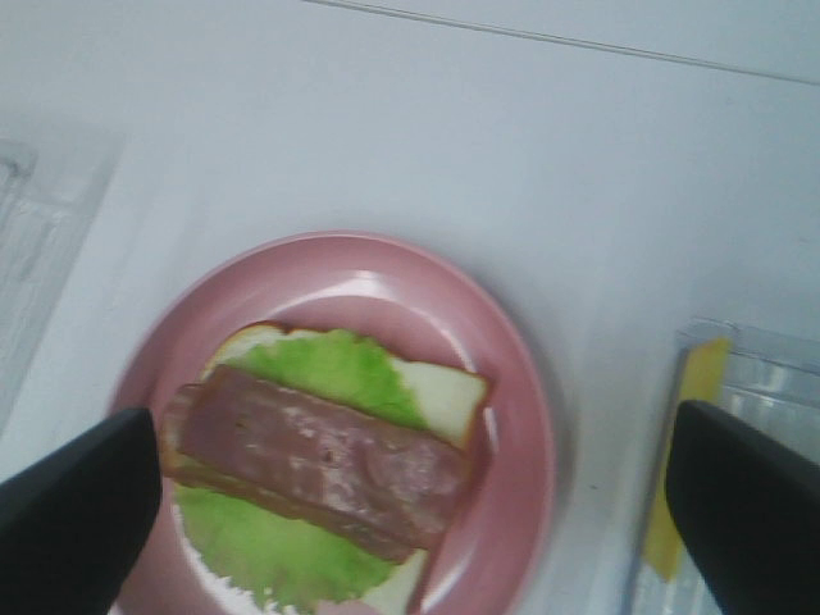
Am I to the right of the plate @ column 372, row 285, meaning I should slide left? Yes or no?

Yes

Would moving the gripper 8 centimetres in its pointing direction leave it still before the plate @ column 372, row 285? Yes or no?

Yes

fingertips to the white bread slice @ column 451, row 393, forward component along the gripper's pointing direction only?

About 14.8 centimetres

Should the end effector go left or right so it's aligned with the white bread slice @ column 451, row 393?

Right

